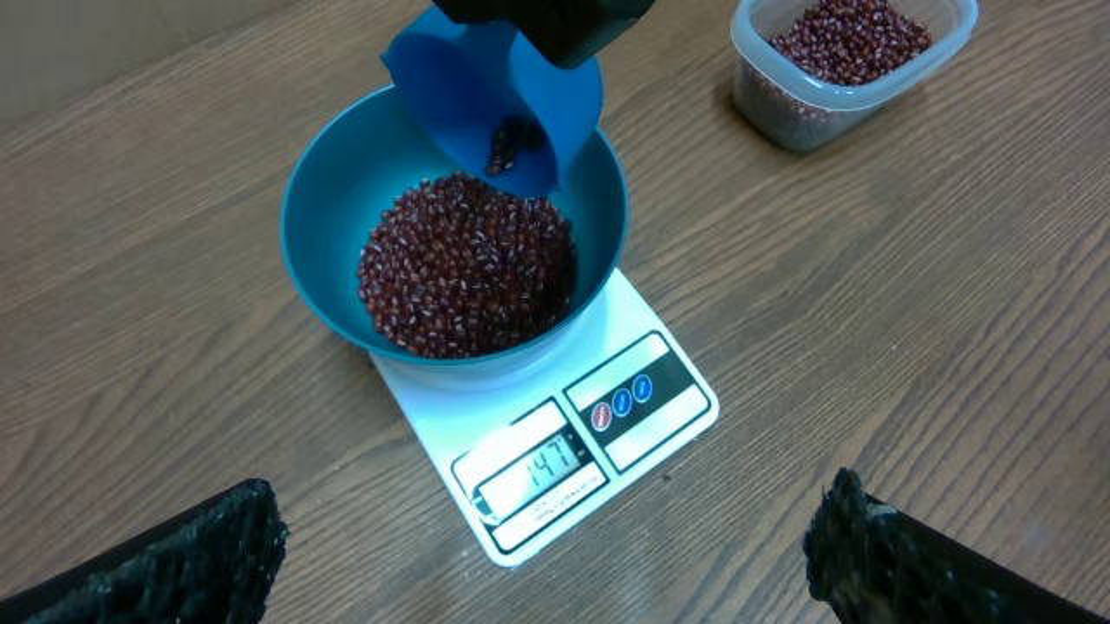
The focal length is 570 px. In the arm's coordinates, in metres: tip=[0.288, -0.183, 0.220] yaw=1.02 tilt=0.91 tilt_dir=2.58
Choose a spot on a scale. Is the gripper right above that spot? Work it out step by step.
Scale: pixel (545, 434)
Spot straight below the gripper: (548, 563)
Gap right in the image ≈ -0.003 m
Gap up in the image ≈ 0.064 m
Image right, in the arm's axes = (cos(yaw), sin(yaw)) = (cos(1.02), sin(1.02)) = (0.523, 0.852)
Image up, in the arm's axes = (-sin(yaw), cos(yaw)) = (-0.852, 0.523)
Move = gap right × image right + gap up × image up = -0.003 × (0.523, 0.852) + 0.064 × (-0.852, 0.523) = (-0.056, 0.031) m
New position = tip + move = (0.288, -0.183) + (-0.056, 0.031) = (0.232, -0.152) m
Distance to move = √((-0.056)² + 0.031²) = 0.064 m
Lined up (within 0.02 m)? 0.064 ≥ 0.02, so no
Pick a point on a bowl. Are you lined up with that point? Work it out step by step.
Bowl: pixel (372, 155)
Spot straight below the gripper: (548, 563)
Gap right in the image ≈ -0.102 m
Gap up in the image ≈ 0.206 m
Image right, in the arm's axes = (cos(yaw), sin(yaw)) = (cos(1.02), sin(1.02)) = (0.523, 0.852)
Image up, in the arm's axes = (-sin(yaw), cos(yaw)) = (-0.852, 0.523)
Move = gap right × image right + gap up × image up = -0.102 × (0.523, 0.852) + 0.206 × (-0.852, 0.523) = (-0.229, 0.021) m
New position = tip + move = (0.288, -0.183) + (-0.229, 0.021) = (0.059, -0.162) m
Distance to move = √((-0.229)² + 0.021²) = 0.230 m
Lined up (within 0.02 m)? 0.230 ≥ 0.02, so no
